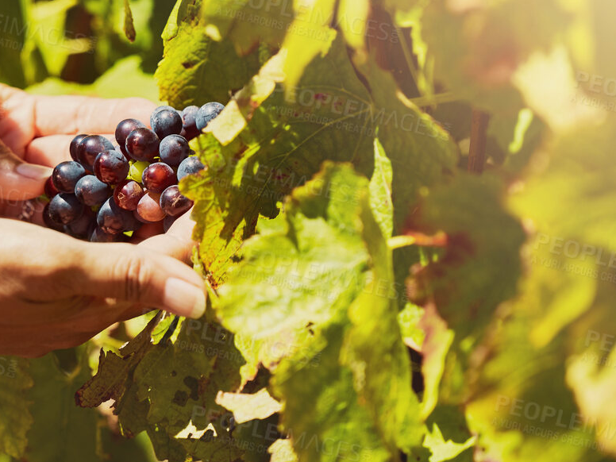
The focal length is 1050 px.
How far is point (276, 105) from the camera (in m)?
0.288
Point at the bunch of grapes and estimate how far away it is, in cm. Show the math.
Location: (128, 176)
Edges: (48, 225), (221, 109)
Size in pixels = √((221 - 48)² + (225 - 109)²) = 208 px
Actual size ≈ 7.6 cm
Distance from the camera = focal length × actual size / size in pixels = 1050 × 7.6 / 208 = 38.4 cm
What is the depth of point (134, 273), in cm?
32.4
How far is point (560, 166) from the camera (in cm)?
22.4
